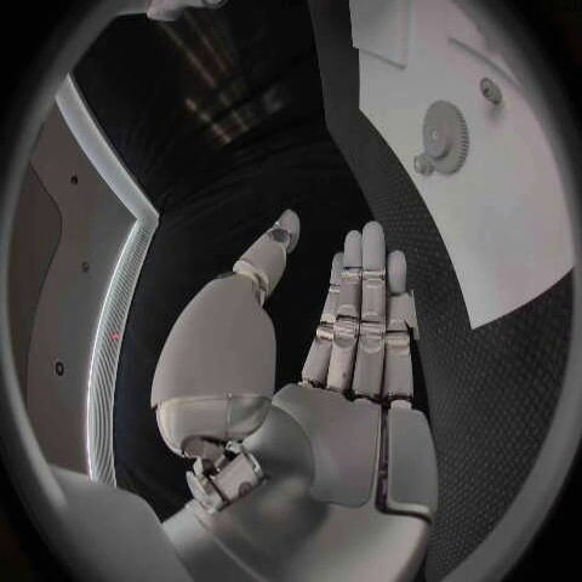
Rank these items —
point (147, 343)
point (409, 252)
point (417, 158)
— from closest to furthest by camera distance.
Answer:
point (417, 158)
point (409, 252)
point (147, 343)

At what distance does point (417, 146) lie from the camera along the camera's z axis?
14.3 cm

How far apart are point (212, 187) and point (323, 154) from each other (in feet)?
3.26

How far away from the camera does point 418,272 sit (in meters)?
0.22

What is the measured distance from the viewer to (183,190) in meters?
1.44

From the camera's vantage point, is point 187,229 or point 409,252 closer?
point 409,252

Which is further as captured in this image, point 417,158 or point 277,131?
point 277,131

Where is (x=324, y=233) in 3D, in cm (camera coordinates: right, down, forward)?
(16.1, -24.8, 84.7)

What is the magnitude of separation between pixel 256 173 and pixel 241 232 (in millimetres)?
488

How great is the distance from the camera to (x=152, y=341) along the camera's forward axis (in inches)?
35.99

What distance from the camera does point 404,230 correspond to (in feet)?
0.79

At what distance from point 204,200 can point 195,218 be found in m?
0.17

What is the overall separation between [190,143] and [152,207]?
933mm

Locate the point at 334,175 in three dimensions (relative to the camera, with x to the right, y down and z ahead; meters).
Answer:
(0.266, -0.619, 0.976)

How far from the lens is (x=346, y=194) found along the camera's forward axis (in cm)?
90.3

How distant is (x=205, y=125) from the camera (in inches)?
40.06

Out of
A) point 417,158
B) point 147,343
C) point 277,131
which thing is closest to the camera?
point 417,158

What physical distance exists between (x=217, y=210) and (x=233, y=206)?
0.15 m

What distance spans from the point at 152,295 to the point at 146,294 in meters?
0.12

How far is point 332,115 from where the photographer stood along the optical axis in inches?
17.52

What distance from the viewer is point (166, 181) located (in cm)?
132.3

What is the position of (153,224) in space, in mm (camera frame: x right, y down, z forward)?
(-1628, -625, 1457)

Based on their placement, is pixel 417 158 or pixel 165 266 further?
pixel 165 266
